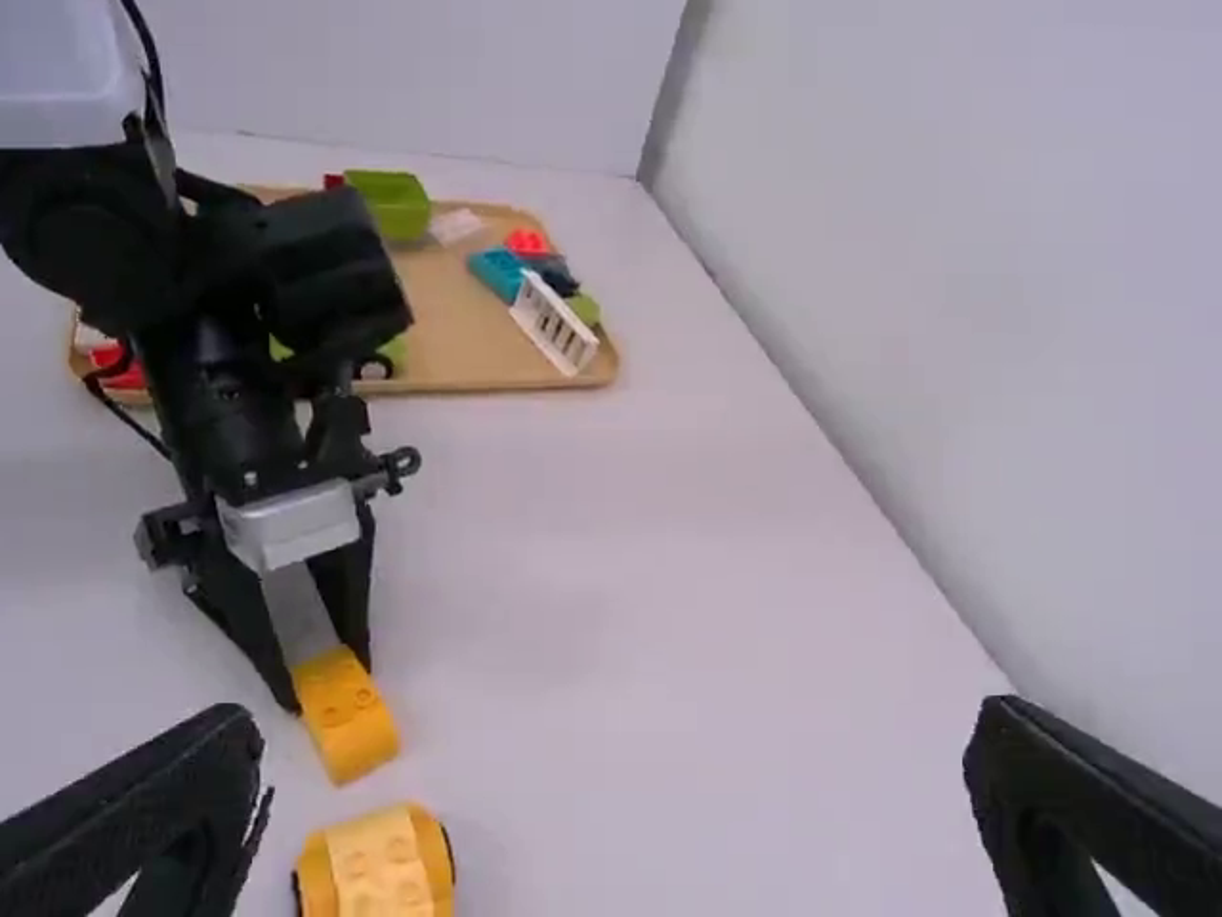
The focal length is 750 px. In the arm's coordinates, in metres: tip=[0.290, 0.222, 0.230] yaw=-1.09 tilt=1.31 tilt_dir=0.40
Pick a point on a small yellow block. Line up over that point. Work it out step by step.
Small yellow block: at (346, 715)
Where the gripper would land: below the image
Gap right in the image: about -0.058 m
Gap up in the image: about 0.129 m
Image right, in the arm's axes = (cos(yaw), sin(yaw)) = (cos(-1.09), sin(-1.09)) = (0.462, -0.887)
Image up, in the arm's axes = (-sin(yaw), cos(yaw)) = (0.887, 0.462)
Move = gap right * image right + gap up * image up = -0.058 * (0.462, -0.887) + 0.129 * (0.887, 0.462) = (0.088, 0.111) m
New position = tip + move = (0.290, 0.222) + (0.088, 0.111) = (0.378, 0.333) m
Length of the move = sqrt(0.088^2 + 0.111^2) = 0.142 m
Already lined up (within 0.02 m)? 0.142 >= 0.02, so no
